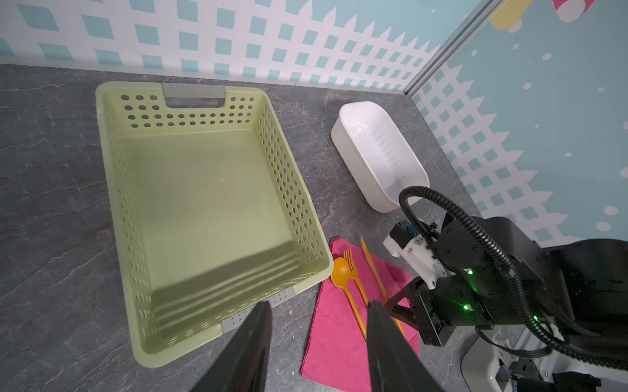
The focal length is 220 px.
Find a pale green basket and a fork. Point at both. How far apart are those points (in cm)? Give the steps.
Pale green basket: pixel (221, 238), depth ≈ 31.8 cm
Fork: pixel (347, 255), depth ≈ 39.1 cm
Gap across the image ≈ 19.8 cm
Depth gap = 39.1 - 31.8 = 7.3 cm
Total distance = √(gap across the image² + depth gap²) = √(19.8² + 7.3²) = 21.1 cm
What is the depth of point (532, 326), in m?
0.204
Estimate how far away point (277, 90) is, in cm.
50.1
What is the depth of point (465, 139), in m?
0.717
